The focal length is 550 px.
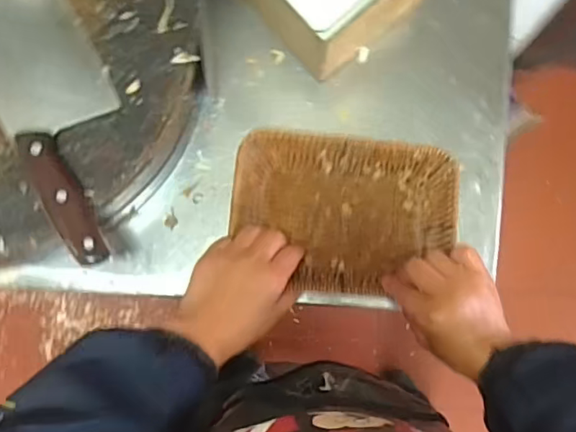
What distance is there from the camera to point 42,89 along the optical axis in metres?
0.49

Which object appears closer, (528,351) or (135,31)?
(528,351)

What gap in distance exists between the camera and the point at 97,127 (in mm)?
495

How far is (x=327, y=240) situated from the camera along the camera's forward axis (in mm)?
522

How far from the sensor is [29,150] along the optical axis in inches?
18.52

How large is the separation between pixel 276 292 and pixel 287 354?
942 millimetres

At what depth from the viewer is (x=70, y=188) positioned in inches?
18.47

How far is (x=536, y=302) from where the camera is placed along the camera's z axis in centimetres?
172.3

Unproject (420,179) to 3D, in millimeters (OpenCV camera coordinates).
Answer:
(133, -34, 532)

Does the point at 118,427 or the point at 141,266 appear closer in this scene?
the point at 118,427

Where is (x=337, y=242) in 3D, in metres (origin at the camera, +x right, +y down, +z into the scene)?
(0.050, 0.027, 0.521)

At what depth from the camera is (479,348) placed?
1.385 ft

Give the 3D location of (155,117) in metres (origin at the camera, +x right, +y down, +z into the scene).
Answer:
(-0.109, -0.081, 0.494)

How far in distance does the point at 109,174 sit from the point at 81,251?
0.232 feet

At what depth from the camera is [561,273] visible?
171.4 centimetres

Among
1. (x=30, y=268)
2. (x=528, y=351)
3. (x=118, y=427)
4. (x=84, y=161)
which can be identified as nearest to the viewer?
(x=118, y=427)

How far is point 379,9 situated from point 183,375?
377mm

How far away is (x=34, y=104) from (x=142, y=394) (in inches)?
10.68

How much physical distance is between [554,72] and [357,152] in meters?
1.42

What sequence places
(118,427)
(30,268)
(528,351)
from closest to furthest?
(118,427)
(528,351)
(30,268)

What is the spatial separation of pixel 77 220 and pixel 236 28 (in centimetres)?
24.7

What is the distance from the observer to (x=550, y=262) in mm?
1738

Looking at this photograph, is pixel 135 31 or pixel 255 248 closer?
pixel 255 248
